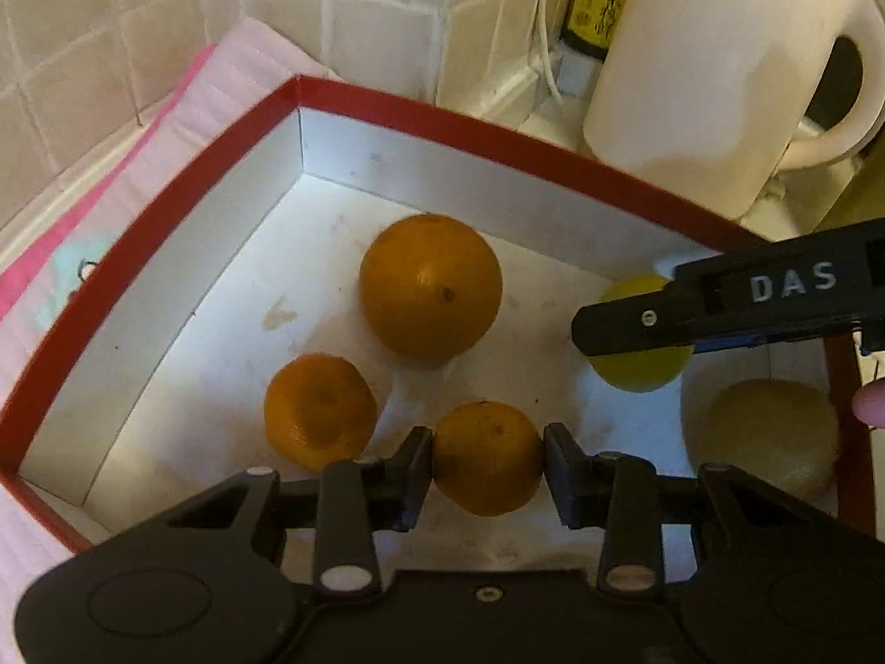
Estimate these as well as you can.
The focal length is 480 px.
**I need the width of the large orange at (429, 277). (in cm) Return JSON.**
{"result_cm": 5.5}

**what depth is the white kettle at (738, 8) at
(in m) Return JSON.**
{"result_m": 0.223}

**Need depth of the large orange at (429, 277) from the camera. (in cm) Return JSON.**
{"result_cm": 16.9}

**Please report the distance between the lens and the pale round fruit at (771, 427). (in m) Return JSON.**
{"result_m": 0.173}

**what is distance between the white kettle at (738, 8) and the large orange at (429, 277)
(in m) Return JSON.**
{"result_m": 0.256}

